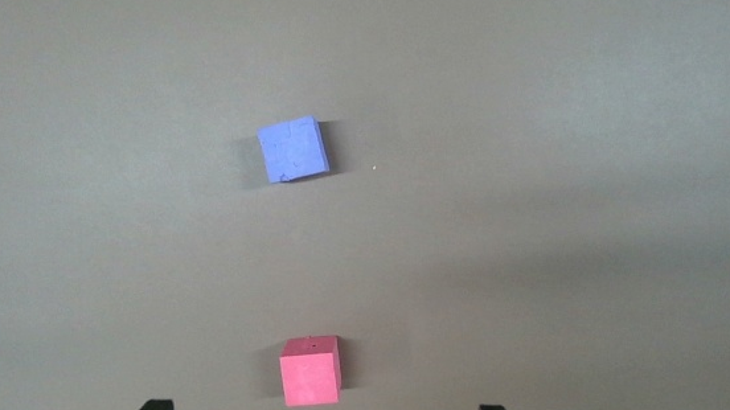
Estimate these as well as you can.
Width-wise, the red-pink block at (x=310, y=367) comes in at 0.064 m.
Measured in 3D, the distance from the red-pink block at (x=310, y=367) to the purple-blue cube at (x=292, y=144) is 0.245 m.
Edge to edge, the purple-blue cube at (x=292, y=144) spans 0.063 m.
